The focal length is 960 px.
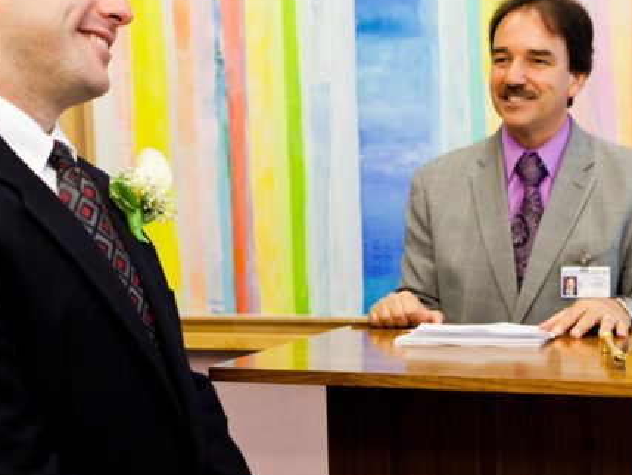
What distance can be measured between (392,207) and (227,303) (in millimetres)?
782

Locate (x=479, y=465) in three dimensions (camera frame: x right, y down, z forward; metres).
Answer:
(0.36, 0.50, 2.07)

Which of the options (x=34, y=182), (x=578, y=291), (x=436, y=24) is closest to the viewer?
(x=34, y=182)

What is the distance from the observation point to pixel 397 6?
11.5ft

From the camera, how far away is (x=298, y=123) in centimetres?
368

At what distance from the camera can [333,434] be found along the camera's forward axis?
220 centimetres

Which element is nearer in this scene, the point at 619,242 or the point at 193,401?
the point at 193,401

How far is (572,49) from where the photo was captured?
297cm

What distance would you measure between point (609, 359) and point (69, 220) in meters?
1.08

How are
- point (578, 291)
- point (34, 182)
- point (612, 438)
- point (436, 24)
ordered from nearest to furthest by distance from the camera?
point (34, 182) < point (612, 438) < point (578, 291) < point (436, 24)

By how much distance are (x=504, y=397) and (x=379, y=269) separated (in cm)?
159

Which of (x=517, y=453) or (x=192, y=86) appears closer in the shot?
(x=517, y=453)

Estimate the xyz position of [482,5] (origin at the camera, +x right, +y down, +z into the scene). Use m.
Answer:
(0.59, -0.82, 3.40)

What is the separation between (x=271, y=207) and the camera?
3745mm

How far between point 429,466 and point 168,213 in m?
0.80

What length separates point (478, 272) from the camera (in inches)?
112

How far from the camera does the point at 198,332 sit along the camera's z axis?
3.87m

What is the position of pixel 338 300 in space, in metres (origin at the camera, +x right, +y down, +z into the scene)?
(0.09, 0.24, 3.68)

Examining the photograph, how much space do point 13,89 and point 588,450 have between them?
1360 mm

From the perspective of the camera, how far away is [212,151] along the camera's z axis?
12.5 ft

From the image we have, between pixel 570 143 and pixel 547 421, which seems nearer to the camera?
pixel 547 421

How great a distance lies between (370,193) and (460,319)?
0.86m

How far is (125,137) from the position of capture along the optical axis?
156 inches
